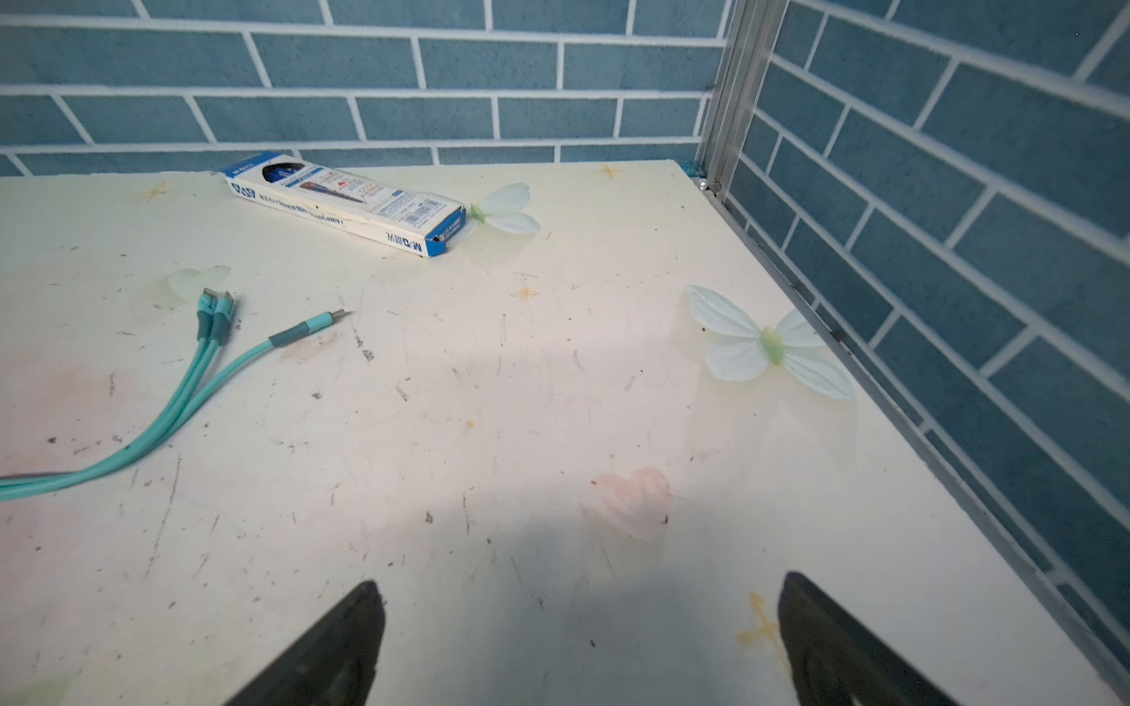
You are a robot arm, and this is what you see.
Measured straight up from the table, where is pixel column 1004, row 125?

0.109m.

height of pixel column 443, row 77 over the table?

0.059m.

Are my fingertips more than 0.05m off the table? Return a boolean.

True.

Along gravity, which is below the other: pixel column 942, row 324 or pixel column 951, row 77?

Pixel column 942, row 324.

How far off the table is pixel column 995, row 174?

0.091m.

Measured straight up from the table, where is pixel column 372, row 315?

0.000m.

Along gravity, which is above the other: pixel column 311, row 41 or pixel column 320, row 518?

Pixel column 311, row 41.

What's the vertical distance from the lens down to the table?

0.169m.

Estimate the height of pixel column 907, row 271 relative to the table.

0.025m.

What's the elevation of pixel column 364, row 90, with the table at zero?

0.049m.

